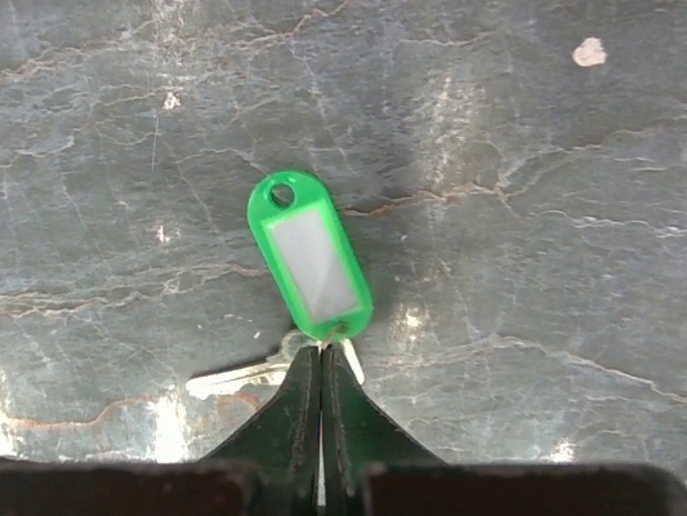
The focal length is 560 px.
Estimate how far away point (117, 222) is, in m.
0.148
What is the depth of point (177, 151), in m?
0.139
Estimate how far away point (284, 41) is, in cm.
12.7
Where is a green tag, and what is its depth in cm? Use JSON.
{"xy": [295, 223], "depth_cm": 13.9}
